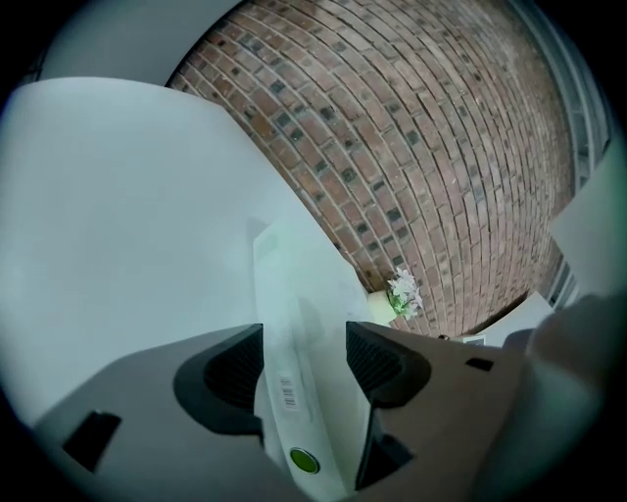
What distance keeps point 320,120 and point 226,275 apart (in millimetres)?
476

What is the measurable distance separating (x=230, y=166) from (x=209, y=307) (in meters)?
0.26

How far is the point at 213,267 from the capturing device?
0.14m

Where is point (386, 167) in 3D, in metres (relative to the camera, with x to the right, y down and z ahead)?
(0.229, -0.257, 0.390)

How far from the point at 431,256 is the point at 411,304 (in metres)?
0.21

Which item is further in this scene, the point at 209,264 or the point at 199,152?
the point at 199,152

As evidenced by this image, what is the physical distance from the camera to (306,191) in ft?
1.53

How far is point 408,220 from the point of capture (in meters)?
0.46

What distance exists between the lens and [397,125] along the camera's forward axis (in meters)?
0.32

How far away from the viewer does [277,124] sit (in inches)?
14.53

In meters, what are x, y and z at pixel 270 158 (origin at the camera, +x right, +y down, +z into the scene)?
(-0.133, -0.301, 0.425)

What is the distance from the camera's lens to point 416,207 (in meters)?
0.43

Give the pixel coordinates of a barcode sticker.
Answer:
[285, 391]

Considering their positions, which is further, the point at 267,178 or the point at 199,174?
the point at 267,178

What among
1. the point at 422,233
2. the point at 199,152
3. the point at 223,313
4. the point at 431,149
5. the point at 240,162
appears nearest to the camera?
the point at 223,313

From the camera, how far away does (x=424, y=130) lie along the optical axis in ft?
1.01

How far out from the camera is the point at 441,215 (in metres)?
0.42

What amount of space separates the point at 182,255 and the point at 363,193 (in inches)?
18.74
